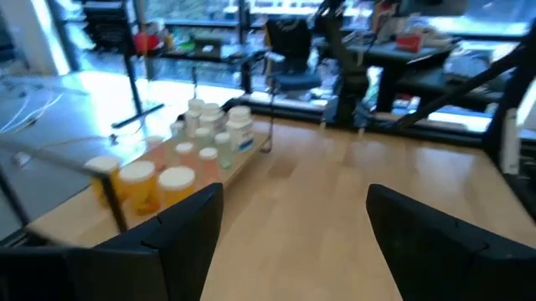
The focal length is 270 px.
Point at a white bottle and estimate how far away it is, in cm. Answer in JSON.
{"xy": [240, 122], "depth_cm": 53.8}
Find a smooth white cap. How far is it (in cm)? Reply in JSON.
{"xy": [209, 151], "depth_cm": 43.4}
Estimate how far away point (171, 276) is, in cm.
6.5
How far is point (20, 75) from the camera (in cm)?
393.3
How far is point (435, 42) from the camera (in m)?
1.218
